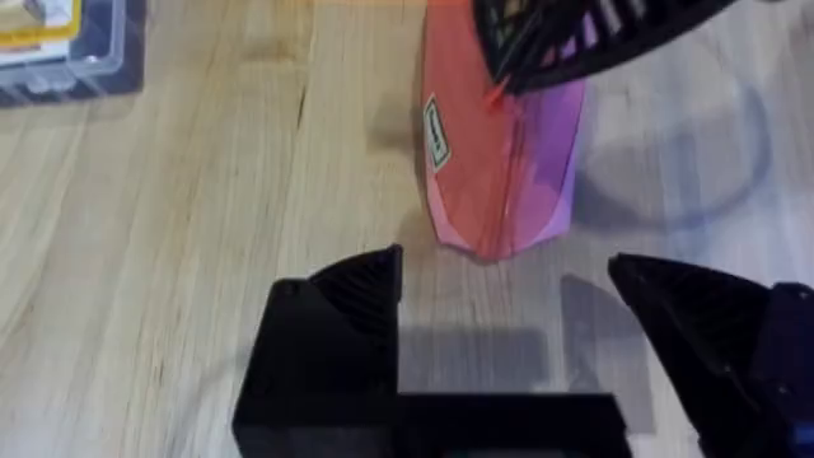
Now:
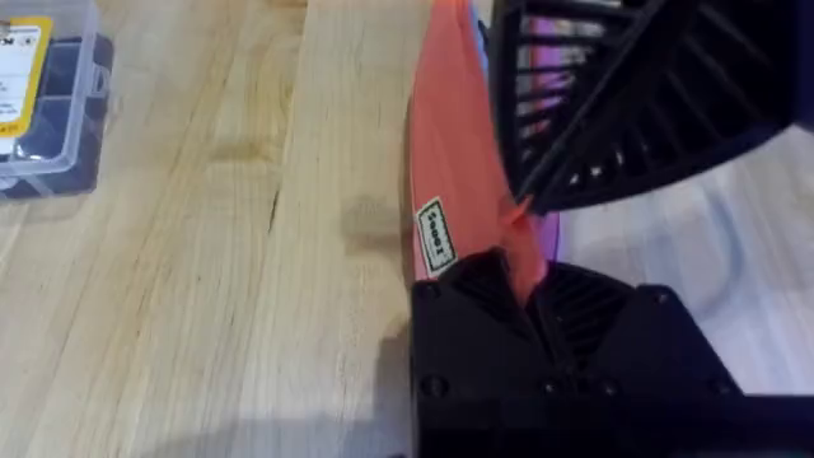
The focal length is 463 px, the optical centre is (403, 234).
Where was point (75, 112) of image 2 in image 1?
[117, 14]
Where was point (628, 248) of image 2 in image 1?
[647, 148]
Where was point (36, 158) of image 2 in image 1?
[88, 59]
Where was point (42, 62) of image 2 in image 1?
out of view
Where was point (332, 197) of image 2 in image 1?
[355, 96]
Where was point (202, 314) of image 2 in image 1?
[241, 204]
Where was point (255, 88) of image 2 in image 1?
out of view
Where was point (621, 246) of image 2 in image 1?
[639, 145]
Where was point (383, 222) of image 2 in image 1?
[403, 120]
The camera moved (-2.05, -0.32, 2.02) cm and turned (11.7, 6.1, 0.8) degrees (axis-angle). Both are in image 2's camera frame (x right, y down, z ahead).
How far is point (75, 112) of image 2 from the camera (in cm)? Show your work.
Same point in image 1: (117, 14)
Lens distortion: small
Without the rotation = (117, 14) rotated by (-11.7, -6.1, -0.8) degrees = (66, 114)
Shift in x = 66 - 75 = -9 px, too small to triangulate
Depth ~ 26.4 cm
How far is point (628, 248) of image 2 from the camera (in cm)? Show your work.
Same point in image 1: (647, 148)
Lens distortion: small
Without the rotation = (647, 148) rotated by (-11.7, -6.1, -0.8) degrees = (583, 243)
Shift in x = 583 - 628 = -45 px
Pixels from centre = 583 - 403 = 180 px
Depth = (focal length * move right - pixels from centre * move ahead) / shift = (463 * (-2.05) - 180 * 2.02) / (-45) = (-949.15 - 363.6) / (-45) = -1312.75 / (-45) = 29.2 cm
